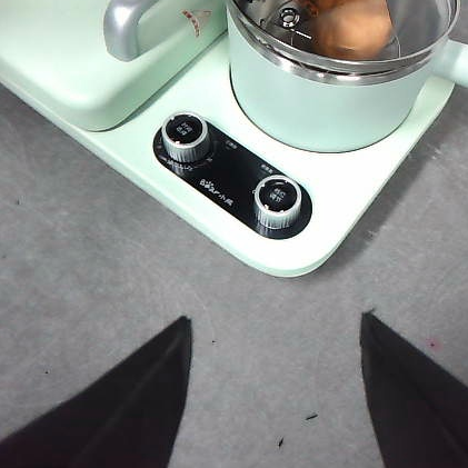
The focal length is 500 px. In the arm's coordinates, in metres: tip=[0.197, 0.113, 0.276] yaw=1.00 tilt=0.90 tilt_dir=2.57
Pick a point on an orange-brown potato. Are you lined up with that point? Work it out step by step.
Orange-brown potato: at (349, 16)
Where the gripper would land, going straight down: (269, 445)
Gap right in the picture: about 0.049 m
Gap up in the picture: about 0.249 m
Picture right, in the arm's axes = (cos(yaw), sin(yaw)) = (cos(1.00), sin(1.00)) = (0.540, 0.841)
Picture up, in the arm's axes = (-sin(yaw), cos(yaw)) = (-0.841, 0.540)
Move = gap right * picture right + gap up * picture up = 0.049 * (0.540, 0.841) + 0.249 * (-0.841, 0.540) = (-0.183, 0.176) m
Goal = tip + move = (0.197, 0.113) + (-0.183, 0.176) = (0.014, 0.289) m
Length of the move = sqrt((-0.183)^2 + 0.176^2) = 0.254 m
Lined up (within 0.02 m)? 0.254 >= 0.02, so no
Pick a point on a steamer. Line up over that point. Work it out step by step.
Steamer: at (338, 102)
Where the gripper would land, going straight down: (269, 445)
Gap right in the picture: about 0.041 m
Gap up in the picture: about 0.190 m
Picture right, in the arm's axes = (cos(yaw), sin(yaw)) = (cos(1.00), sin(1.00)) = (0.540, 0.841)
Picture up, in the arm's axes = (-sin(yaw), cos(yaw)) = (-0.841, 0.540)
Move = gap right * picture right + gap up * picture up = 0.041 * (0.540, 0.841) + 0.190 * (-0.841, 0.540) = (-0.138, 0.137) m
Goal = tip + move = (0.197, 0.113) + (-0.138, 0.137) = (0.059, 0.250) m
Length of the move = sqrt((-0.138)^2 + 0.137^2) = 0.194 m
Lined up before moving (within 0.02 m)? 0.194 >= 0.02, so no
